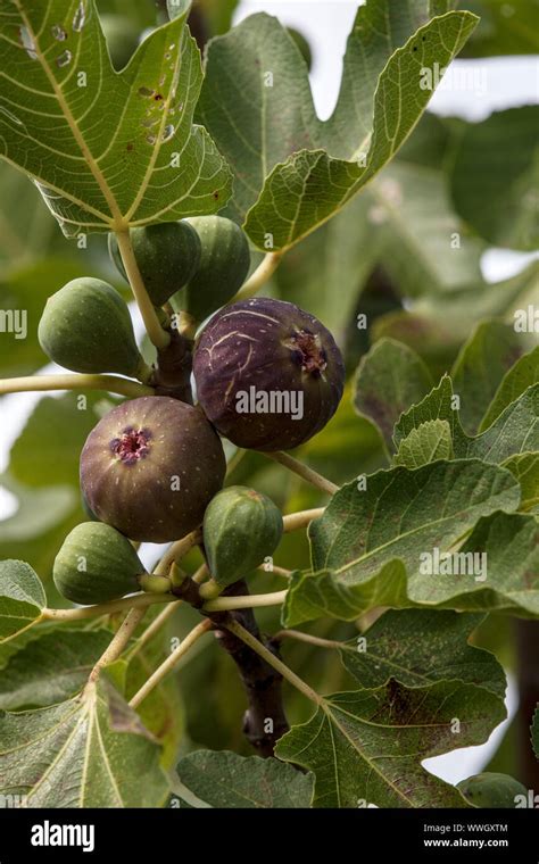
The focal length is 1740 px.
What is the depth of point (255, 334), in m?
0.570
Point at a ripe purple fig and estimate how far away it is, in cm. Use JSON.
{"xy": [267, 374], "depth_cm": 56.5}
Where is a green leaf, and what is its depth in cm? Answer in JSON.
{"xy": [292, 123], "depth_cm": 69.8}
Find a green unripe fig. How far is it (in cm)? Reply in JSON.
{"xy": [239, 532], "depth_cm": 55.1}
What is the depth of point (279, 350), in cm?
56.8
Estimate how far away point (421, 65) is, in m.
0.580
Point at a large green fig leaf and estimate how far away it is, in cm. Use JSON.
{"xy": [389, 742], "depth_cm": 59.1}
